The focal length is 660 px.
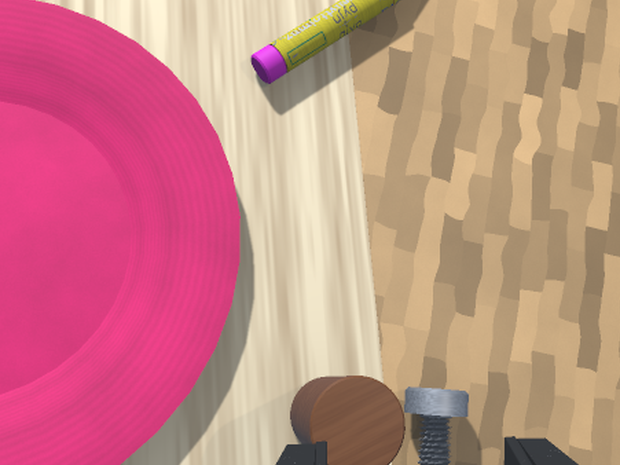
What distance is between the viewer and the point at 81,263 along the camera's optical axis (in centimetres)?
32.4

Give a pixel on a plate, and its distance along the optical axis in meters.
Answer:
(54, 255), 0.323 meters

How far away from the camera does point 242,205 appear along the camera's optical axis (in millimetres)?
342

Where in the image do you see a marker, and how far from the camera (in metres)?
(334,22), 0.352 metres

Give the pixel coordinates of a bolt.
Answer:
(435, 436)

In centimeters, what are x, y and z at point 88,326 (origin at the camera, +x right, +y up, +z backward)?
(-10.3, -4.4, -31.8)

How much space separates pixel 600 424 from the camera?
0.339m

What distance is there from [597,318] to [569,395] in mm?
45

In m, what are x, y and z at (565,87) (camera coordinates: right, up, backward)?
(0.152, 0.086, -0.380)

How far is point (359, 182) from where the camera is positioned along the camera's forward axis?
1.156ft

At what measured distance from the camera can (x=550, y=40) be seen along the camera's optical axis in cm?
38.5

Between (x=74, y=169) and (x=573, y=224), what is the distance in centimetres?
26.6

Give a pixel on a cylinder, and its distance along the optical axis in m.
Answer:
[349, 423], 0.241 m

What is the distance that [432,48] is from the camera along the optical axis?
0.375m

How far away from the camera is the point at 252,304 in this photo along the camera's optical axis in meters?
0.332

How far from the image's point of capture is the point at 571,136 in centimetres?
37.3

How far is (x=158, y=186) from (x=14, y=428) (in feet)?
0.408
